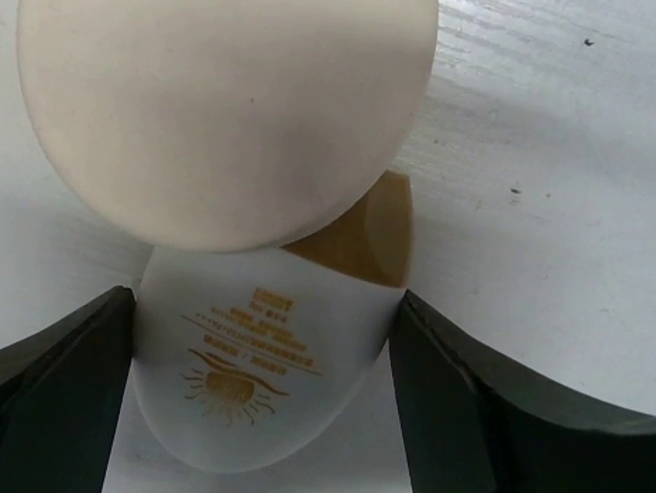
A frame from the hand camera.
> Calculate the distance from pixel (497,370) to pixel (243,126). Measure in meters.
Approximately 0.06 m.
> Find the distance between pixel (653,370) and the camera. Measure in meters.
I'd estimate 0.16 m.
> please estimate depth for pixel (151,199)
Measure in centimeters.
11 cm.
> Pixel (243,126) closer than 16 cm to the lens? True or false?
True
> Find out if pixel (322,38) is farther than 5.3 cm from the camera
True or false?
True
